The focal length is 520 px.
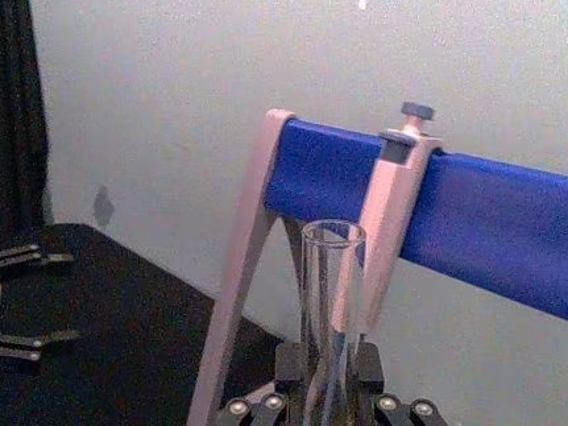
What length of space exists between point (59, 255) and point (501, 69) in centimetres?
37.0

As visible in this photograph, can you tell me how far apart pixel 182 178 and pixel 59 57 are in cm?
35.9

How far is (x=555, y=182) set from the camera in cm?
25.5

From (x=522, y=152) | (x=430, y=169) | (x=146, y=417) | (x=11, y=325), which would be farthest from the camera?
(x=11, y=325)

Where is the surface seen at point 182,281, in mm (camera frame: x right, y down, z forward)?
(-137, 93, 714)

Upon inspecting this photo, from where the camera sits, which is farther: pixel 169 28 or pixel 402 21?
pixel 169 28

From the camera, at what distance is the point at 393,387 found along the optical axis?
49.2cm

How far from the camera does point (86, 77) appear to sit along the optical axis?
807 mm

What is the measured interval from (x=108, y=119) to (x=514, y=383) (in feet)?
2.123

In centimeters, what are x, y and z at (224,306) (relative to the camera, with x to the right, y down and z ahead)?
(-4.5, 7.2, 40.4)

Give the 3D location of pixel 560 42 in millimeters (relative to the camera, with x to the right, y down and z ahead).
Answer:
(185, -114, 335)

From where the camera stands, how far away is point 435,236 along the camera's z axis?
0.295 m

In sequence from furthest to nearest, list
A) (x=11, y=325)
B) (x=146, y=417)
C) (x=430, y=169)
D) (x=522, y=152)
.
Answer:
(x=11, y=325) > (x=146, y=417) > (x=522, y=152) > (x=430, y=169)

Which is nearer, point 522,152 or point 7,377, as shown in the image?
point 522,152

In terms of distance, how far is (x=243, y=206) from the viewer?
15.56 inches

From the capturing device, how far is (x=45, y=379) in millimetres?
506

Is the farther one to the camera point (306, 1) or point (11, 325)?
point (11, 325)

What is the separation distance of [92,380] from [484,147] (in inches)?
16.28

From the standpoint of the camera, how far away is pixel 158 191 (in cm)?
73.0

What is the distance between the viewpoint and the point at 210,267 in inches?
26.61

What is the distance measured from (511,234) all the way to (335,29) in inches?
10.76

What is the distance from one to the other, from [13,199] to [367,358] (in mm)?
957

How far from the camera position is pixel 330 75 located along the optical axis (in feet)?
1.568
